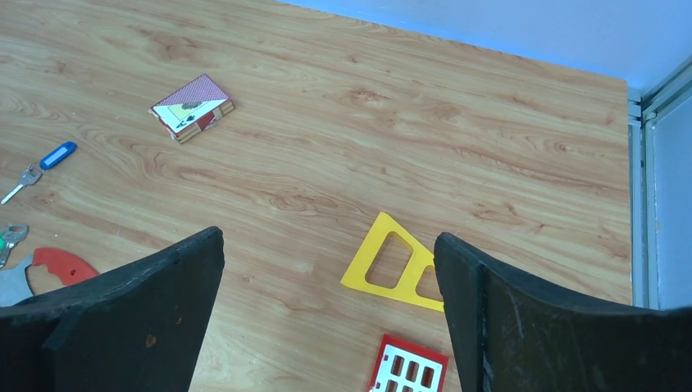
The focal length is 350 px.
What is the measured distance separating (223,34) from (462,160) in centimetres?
41.9

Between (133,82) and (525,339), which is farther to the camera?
(133,82)

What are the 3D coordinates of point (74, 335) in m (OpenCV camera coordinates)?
(-0.051, 0.026, 0.065)

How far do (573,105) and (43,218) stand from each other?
2.344 feet

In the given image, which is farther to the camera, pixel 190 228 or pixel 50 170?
pixel 50 170

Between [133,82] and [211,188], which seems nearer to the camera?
[211,188]

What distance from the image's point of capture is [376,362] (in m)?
0.342

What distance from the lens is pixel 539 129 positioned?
0.480 meters

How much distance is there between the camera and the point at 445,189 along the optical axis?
44.1 cm

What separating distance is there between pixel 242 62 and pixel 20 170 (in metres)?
0.325

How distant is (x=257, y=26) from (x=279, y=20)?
0.122ft

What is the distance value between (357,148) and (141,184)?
0.918ft

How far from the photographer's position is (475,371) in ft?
0.338

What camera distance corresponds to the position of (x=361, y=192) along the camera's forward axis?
438mm

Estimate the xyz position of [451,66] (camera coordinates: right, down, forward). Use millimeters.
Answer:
(159, -195, 529)

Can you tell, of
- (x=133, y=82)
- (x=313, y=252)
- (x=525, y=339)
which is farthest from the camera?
(x=133, y=82)

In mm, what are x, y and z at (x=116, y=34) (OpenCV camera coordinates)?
(-368, -259, 554)

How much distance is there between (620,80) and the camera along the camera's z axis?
52.0cm

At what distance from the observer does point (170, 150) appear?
46.2 cm

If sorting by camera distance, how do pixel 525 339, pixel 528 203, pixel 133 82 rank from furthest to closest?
1. pixel 133 82
2. pixel 528 203
3. pixel 525 339

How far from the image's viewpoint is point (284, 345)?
362 millimetres

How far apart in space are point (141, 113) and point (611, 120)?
0.658 metres

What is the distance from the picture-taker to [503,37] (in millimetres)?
527
